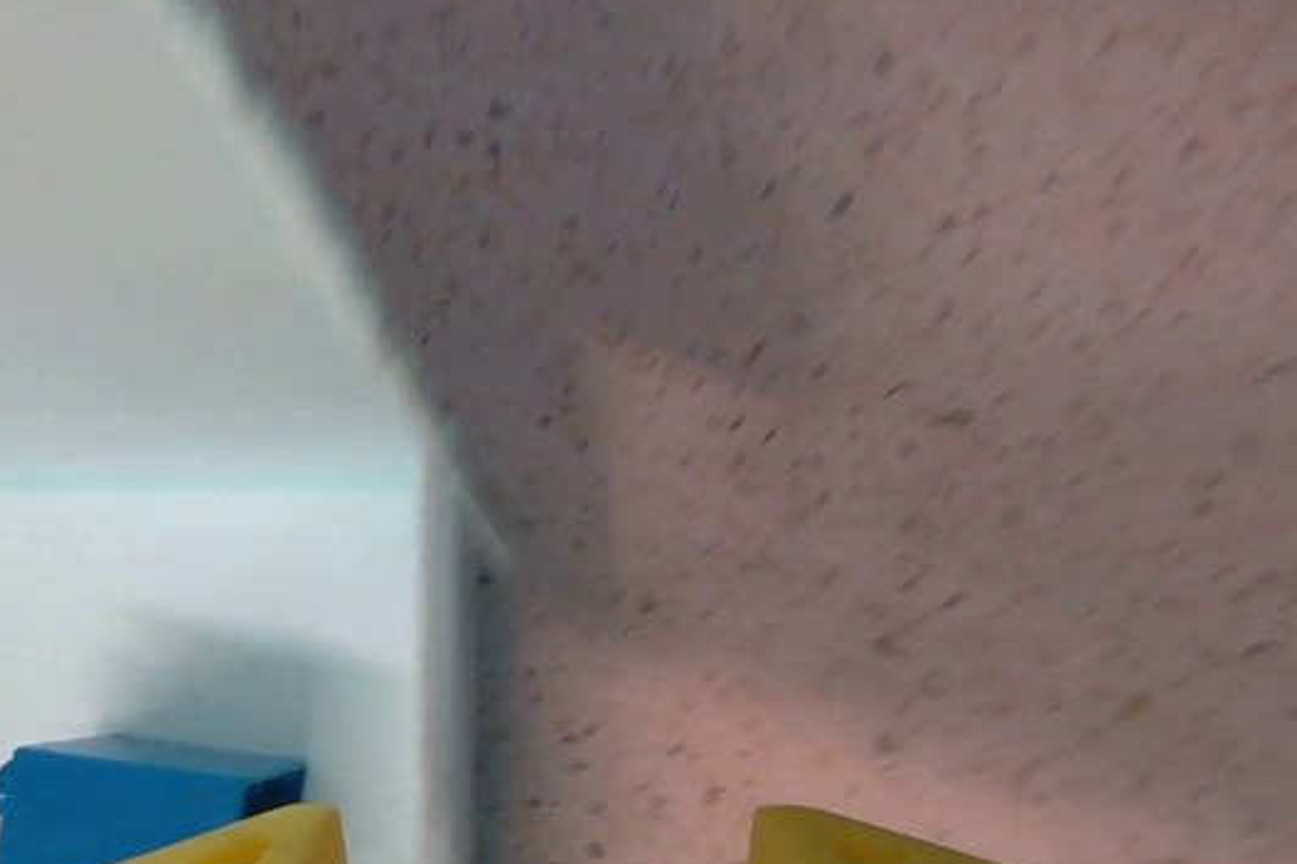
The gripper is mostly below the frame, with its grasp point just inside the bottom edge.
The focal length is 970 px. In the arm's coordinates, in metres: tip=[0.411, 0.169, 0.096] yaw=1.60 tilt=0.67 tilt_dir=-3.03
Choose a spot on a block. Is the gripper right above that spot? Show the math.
Block: at (111, 801)
Spot straight below the gripper: (577, 782)
Error right in the image ≈ -0.071 m
Error up in the image ≈ -0.001 m
Image right, in the arm's axes = (cos(yaw), sin(yaw)) = (cos(1.60), sin(1.60)) = (-0.029, 1.000)
Image up, in the arm's axes = (-sin(yaw), cos(yaw)) = (-1.000, -0.029)
Move = error right × image right + error up × image up = -0.071 × (-0.029, 1.000) + (-0.001) × (-1.000, -0.029) = (0.003, -0.071) m
Target = tip + move = (0.411, 0.169) + (0.003, -0.071) = (0.414, 0.098) m
Distance to move = √(0.003² + (-0.071)²) = 0.071 m
Lined up (within 0.02 m)? 0.071 ≥ 0.02, so no
